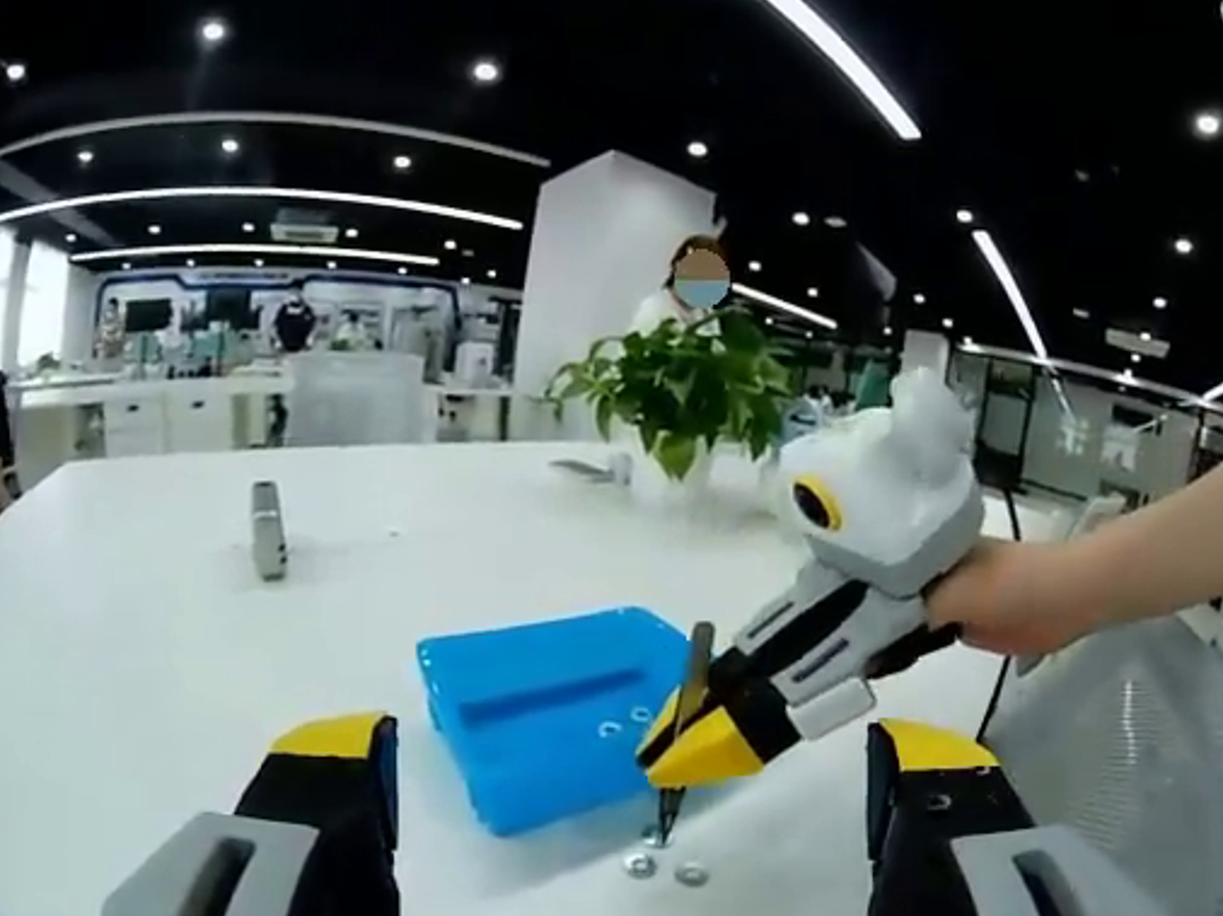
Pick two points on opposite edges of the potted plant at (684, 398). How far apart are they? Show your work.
True size: about 32.6 cm
Edge pixels: (595, 421), (785, 373)
Size in pixels = sqrt((785 - 595)^2 + (421 - 373)^2) = 196 px
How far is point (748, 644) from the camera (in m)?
0.23
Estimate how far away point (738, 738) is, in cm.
17.9
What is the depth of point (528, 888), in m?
0.17
